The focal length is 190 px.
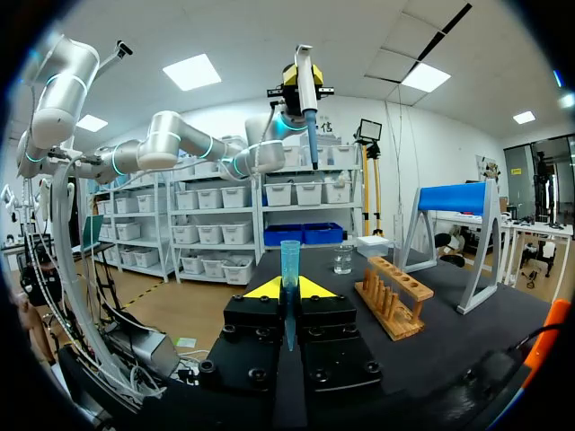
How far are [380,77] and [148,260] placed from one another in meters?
4.248

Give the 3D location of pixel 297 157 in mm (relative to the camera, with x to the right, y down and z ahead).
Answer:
(71, -571, 2026)

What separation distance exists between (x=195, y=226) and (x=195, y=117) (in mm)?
1822

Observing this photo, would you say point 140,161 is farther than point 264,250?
No

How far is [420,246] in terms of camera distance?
95.70 inches

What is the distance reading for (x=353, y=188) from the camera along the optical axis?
235.5cm

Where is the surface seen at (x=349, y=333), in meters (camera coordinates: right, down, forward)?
(0.026, 0.055, 0.069)

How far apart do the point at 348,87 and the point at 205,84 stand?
2.004 meters

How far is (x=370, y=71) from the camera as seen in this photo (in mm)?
1813

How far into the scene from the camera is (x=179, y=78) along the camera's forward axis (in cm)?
162.4

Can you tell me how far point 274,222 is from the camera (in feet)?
8.511

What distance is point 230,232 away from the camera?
6.724ft

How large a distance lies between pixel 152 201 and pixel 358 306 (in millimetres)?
2683

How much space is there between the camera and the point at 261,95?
2497mm

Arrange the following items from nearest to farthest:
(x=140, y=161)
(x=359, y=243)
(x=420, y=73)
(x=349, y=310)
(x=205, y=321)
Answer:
(x=349, y=310)
(x=140, y=161)
(x=359, y=243)
(x=205, y=321)
(x=420, y=73)

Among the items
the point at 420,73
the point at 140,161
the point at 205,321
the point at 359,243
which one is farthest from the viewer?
the point at 420,73

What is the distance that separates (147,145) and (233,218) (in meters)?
2.165

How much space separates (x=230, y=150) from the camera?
2.565 feet

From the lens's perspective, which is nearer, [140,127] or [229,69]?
[229,69]

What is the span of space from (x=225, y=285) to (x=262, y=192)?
48.49 inches

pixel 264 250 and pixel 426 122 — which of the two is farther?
pixel 426 122

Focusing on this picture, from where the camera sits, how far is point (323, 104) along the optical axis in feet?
8.292

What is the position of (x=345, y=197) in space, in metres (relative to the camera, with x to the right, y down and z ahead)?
(0.582, -0.126, 1.982)
